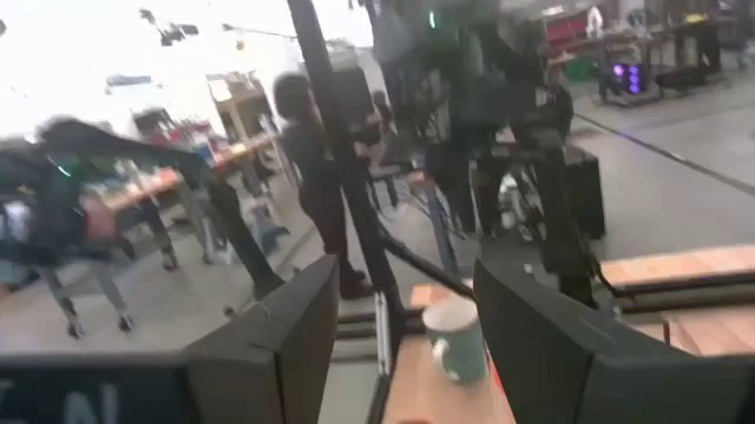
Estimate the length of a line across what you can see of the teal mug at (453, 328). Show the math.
True size: about 14.0 cm
Edge pixels: (445, 299), (468, 383)
Apparent size = sqrt((468 - 445)^2 + (383 - 299)^2) = 87 px
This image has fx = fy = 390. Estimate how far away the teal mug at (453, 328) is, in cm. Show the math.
Depth = focal length * true size / apparent size = 390 * 14.0 / 87 = 62.8 cm
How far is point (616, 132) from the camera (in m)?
4.433
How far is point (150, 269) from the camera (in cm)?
436.4
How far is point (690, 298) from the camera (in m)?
0.663
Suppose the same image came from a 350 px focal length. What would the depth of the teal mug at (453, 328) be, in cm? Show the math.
Depth = focal length * true size / apparent size = 350 * 14.0 / 87 = 56.3 cm
